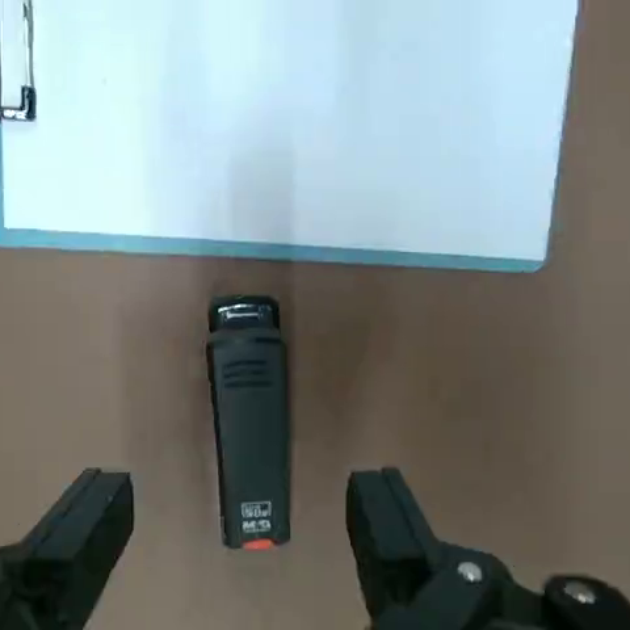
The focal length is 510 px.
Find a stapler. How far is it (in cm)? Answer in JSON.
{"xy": [247, 420], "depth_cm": 21.3}
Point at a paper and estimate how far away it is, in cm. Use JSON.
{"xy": [278, 118], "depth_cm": 26.6}
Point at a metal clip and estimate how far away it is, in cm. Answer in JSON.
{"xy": [4, 59], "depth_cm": 24.9}
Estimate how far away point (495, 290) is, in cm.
29.2
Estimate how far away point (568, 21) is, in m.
0.27
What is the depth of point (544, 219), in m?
0.29
